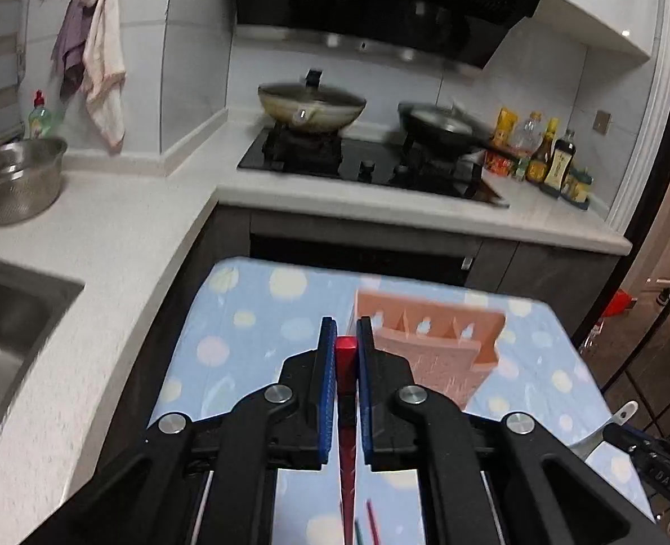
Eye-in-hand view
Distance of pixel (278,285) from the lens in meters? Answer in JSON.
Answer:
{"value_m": 0.566}
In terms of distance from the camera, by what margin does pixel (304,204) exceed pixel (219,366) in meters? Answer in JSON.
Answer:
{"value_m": 0.330}
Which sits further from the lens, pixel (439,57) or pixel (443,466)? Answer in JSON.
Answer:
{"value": "pixel (439,57)"}
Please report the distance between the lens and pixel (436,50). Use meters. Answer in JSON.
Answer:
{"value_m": 0.972}
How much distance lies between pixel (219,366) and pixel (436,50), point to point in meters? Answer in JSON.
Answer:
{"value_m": 1.147}
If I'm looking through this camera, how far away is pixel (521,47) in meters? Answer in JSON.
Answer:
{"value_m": 1.008}
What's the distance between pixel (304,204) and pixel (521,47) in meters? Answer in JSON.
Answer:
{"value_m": 1.115}
